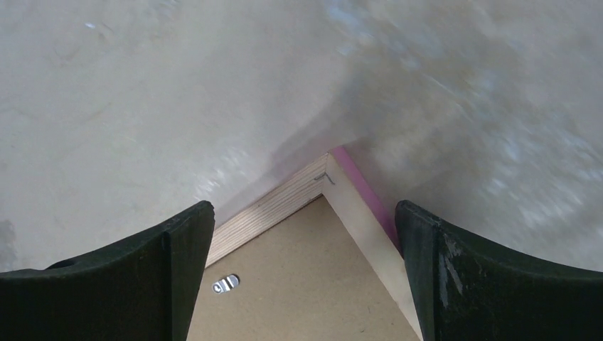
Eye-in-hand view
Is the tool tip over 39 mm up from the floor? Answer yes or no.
No.

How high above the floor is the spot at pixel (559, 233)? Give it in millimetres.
Its height is 0 mm.

